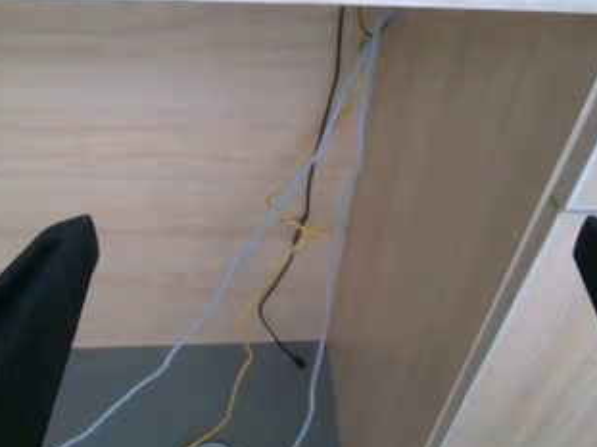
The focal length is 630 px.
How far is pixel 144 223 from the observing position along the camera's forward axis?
1.078m

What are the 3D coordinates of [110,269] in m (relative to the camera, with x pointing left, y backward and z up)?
(0.343, -1.148, -0.086)

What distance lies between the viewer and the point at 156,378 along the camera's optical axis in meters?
1.235

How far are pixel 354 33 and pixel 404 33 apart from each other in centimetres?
11.9

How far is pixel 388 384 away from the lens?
2.759 ft

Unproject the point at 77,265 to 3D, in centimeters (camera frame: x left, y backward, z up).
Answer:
(4.2, -11.9, -0.8)

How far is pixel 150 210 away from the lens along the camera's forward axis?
1.058 m

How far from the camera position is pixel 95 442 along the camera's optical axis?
3.766ft

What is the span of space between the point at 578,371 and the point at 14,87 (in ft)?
2.589

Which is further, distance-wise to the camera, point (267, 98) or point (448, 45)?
point (267, 98)

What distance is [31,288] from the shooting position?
10.3 centimetres

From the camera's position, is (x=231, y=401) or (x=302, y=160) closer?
(x=302, y=160)

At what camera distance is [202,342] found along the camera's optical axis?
130.2cm

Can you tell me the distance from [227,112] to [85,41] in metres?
0.214

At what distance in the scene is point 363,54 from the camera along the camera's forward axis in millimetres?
846

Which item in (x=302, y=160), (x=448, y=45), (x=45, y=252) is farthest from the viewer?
(x=302, y=160)

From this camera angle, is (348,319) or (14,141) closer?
(14,141)

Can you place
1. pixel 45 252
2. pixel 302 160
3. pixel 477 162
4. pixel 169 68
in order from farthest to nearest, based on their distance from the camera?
pixel 302 160, pixel 169 68, pixel 477 162, pixel 45 252

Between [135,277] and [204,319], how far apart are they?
0.175m

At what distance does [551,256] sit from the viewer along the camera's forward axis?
465 millimetres

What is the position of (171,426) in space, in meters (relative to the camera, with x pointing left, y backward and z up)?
(0.239, -1.173, -0.385)

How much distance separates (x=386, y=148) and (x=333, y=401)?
60.1 cm

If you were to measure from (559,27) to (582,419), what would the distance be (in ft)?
1.333
